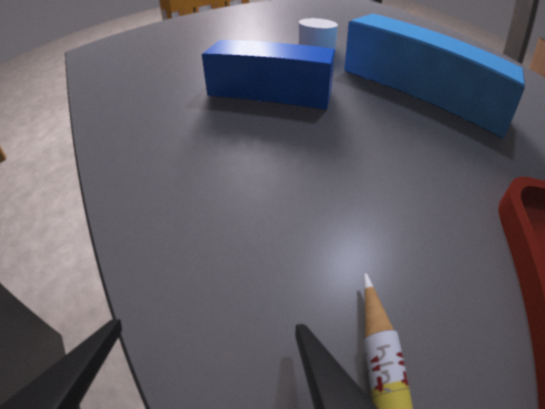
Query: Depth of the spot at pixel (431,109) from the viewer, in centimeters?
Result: It's roughly 20.4 cm from the lens.
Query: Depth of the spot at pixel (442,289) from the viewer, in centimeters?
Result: It's roughly 11.0 cm from the lens.
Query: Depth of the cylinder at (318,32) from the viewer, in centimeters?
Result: It's roughly 25.5 cm from the lens.
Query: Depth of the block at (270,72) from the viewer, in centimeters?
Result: It's roughly 18.6 cm from the lens.
